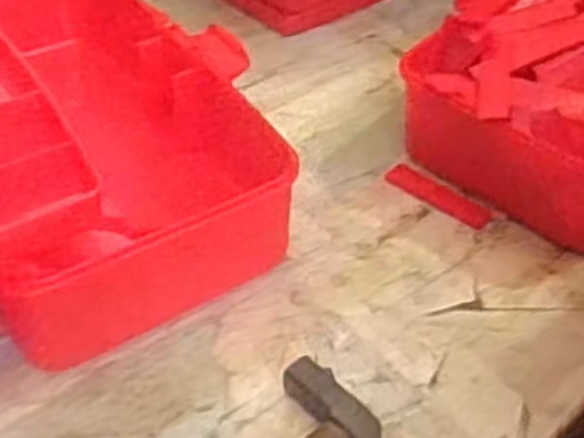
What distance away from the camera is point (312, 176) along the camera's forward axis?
684 millimetres

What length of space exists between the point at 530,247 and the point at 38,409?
0.338 meters

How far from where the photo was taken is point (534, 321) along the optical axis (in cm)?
57.1

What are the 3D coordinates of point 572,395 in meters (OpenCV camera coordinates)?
(0.171, 0.108, 0.525)

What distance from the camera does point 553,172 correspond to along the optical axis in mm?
583

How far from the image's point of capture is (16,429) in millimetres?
535

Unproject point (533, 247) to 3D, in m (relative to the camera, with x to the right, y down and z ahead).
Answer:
(0.174, 0.021, 0.625)

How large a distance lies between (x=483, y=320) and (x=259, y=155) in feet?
0.612

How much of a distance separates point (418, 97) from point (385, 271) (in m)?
0.130

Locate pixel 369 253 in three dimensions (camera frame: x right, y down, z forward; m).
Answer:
(0.055, 0.024, 0.627)

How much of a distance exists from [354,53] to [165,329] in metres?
0.337

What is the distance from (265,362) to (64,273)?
130 mm

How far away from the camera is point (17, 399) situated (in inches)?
21.69

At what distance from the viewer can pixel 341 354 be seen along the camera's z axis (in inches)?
22.16

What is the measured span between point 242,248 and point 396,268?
0.357ft

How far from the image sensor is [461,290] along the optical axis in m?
0.597

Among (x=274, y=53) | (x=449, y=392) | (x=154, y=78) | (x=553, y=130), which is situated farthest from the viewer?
(x=274, y=53)

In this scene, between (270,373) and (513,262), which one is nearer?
(270,373)

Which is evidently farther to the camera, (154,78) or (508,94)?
(154,78)

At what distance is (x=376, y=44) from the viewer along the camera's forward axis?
80.3 centimetres

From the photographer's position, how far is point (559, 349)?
552mm

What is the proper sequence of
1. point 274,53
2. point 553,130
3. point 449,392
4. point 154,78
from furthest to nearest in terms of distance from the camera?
point 274,53 > point 154,78 > point 553,130 > point 449,392

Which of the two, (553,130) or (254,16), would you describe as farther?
(254,16)
